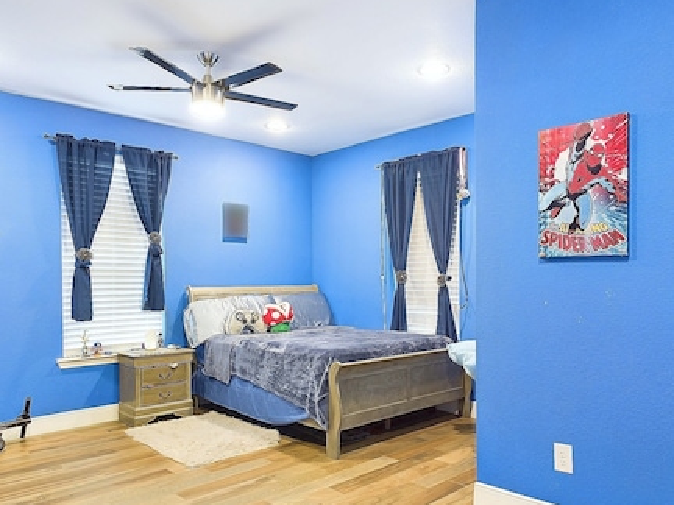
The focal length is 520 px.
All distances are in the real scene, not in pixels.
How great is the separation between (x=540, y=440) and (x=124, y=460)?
271 cm

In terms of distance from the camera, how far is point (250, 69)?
347 centimetres

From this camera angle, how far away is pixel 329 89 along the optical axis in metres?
4.06

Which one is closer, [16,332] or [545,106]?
[545,106]

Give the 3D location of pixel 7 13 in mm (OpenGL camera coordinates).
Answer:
(-1770, 1290, -3009)

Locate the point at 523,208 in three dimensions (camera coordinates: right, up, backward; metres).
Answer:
(0.91, 0.21, -2.48)

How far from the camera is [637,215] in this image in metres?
2.10

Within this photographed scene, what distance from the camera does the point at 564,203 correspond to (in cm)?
231

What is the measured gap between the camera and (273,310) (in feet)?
16.8

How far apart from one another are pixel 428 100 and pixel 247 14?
1798 millimetres

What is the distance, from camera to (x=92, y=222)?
456 centimetres

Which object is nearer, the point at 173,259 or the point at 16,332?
the point at 16,332

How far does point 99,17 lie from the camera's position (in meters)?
3.02

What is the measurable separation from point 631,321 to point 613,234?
1.22 feet

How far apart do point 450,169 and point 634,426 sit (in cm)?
293

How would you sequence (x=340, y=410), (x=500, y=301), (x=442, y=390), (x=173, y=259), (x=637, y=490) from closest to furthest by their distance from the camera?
1. (x=637, y=490)
2. (x=500, y=301)
3. (x=340, y=410)
4. (x=442, y=390)
5. (x=173, y=259)

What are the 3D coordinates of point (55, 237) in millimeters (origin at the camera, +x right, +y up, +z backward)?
(-2267, 115, -4438)

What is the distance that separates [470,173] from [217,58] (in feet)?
7.42

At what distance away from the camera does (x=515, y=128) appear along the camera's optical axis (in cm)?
253

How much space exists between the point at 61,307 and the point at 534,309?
3771mm

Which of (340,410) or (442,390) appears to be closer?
(340,410)

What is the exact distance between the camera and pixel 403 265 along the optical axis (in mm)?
5023

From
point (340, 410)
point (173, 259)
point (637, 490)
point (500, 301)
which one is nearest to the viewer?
point (637, 490)
